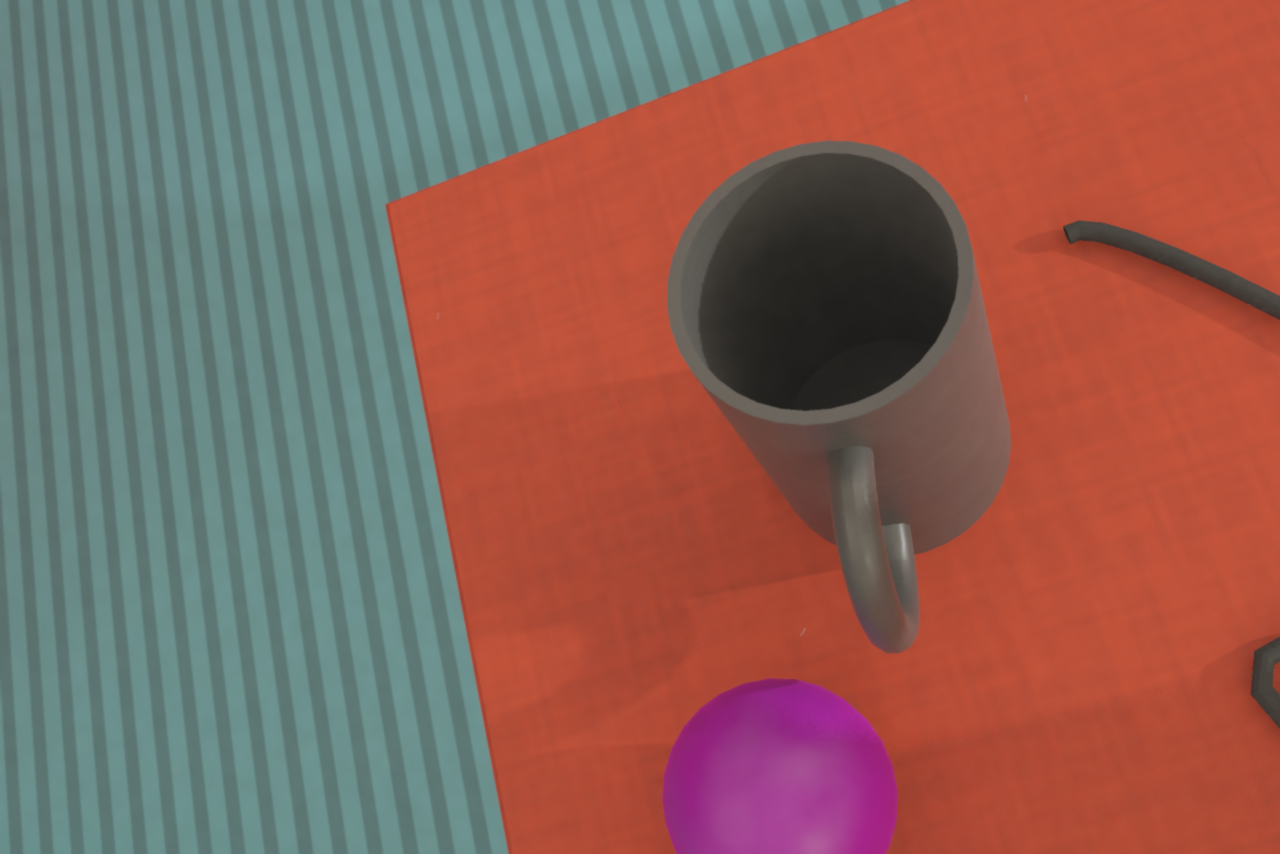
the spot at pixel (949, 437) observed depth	331 mm.
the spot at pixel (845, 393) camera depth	414 mm.
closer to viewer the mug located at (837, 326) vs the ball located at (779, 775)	The ball.
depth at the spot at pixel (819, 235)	354 mm.
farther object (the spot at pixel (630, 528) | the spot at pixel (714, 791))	The spot at pixel (630, 528).
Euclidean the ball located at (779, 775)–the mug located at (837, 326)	129 mm.
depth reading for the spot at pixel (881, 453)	319 mm.
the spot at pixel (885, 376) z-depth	412 mm.
